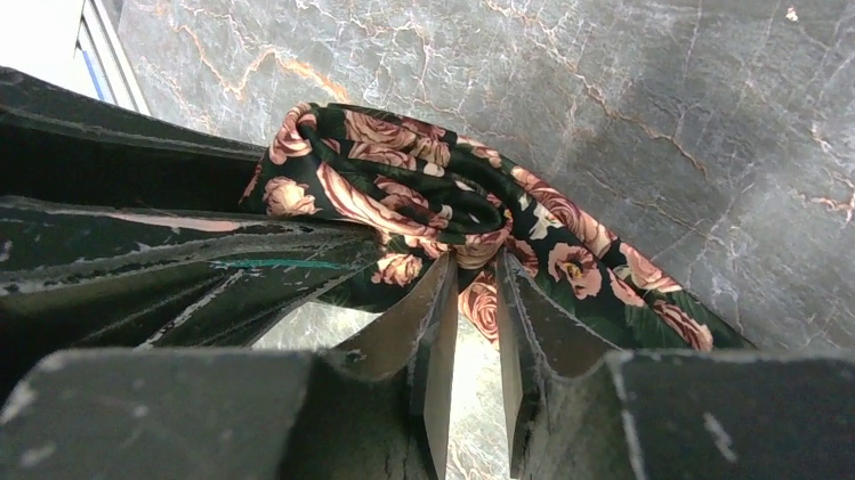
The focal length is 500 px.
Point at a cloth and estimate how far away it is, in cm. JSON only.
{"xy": [458, 194], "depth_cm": 14.4}
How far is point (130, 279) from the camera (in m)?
0.089
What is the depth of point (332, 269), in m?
0.128
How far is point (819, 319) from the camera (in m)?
0.115
